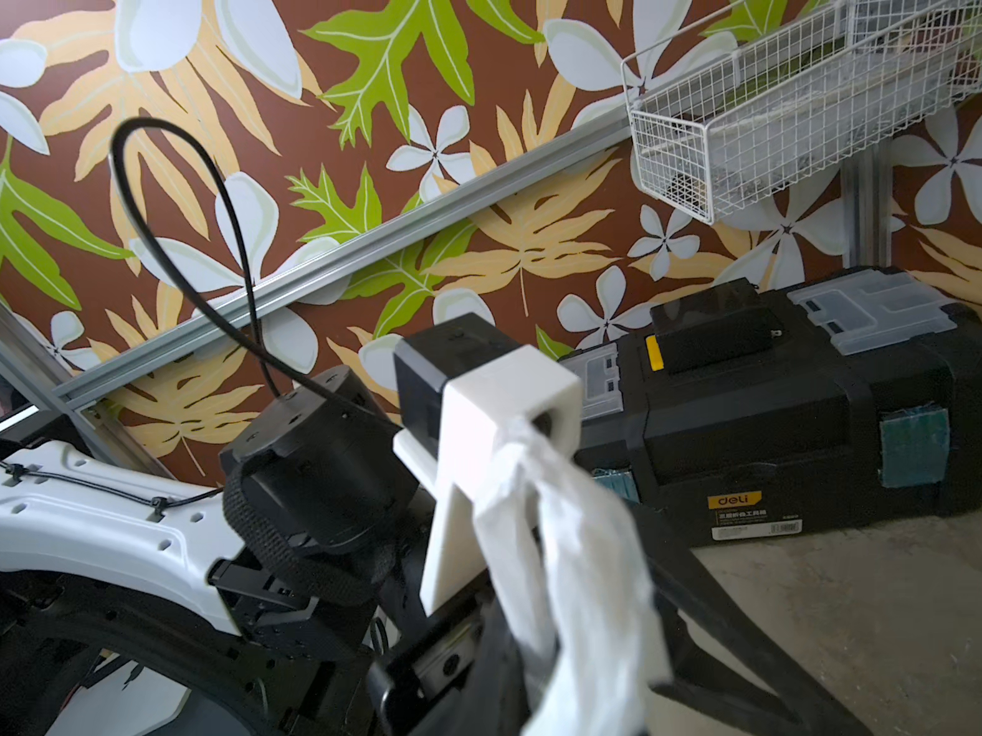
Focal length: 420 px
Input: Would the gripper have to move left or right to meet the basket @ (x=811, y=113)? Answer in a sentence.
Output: Compared with the jaws, the basket @ (x=811, y=113) is off to the right.
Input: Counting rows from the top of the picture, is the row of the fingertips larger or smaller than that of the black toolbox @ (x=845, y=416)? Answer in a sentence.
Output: The row number is larger for the fingertips.
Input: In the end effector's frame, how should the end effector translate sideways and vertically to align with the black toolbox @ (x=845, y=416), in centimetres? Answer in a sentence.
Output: Aligning the claw with the black toolbox @ (x=845, y=416) in the gripper's own frame takes 28.0 cm to the right and 10.2 cm down.
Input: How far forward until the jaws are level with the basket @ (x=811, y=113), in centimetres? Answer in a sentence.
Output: Projected onto the approach axis, the distance from the fingertips to the basket @ (x=811, y=113) comes to 35.4 cm.
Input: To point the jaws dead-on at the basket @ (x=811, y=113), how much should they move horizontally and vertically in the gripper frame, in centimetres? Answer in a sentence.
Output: The alignment correction needed for the basket @ (x=811, y=113) in gripper coordinates is 25.3 cm to the right and 11.3 cm up.
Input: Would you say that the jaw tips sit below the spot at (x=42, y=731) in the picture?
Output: No.
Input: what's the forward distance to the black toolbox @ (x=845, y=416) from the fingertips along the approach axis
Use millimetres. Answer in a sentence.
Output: In the gripper's forward direction, the gap from the tips to the black toolbox @ (x=845, y=416) measures 242 mm.
